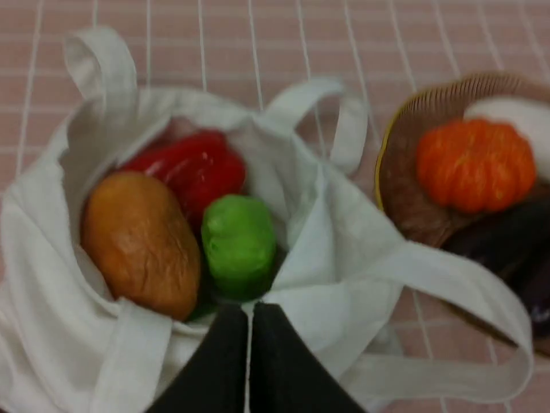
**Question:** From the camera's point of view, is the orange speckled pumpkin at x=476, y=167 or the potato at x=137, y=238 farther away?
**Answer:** My answer is the orange speckled pumpkin.

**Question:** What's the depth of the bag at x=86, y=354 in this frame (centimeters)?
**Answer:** That's 22.7 cm.

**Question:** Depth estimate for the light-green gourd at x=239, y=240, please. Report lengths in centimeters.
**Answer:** It's about 26.0 cm away.

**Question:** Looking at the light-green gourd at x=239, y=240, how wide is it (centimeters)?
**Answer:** Maybe 3.8 cm.

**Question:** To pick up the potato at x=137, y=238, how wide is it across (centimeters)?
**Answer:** I'd say 5.0 cm.

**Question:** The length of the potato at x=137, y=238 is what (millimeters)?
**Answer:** My estimate is 80 mm.

